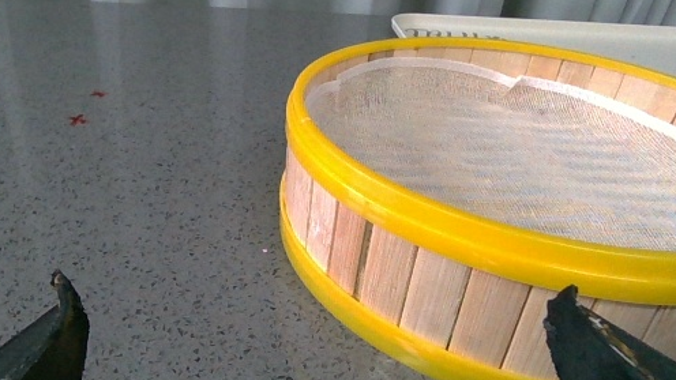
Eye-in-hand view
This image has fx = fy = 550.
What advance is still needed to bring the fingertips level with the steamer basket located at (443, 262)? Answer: Roughly 64 mm.
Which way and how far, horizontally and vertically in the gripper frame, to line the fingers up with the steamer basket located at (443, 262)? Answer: Right 48 mm; down 35 mm.
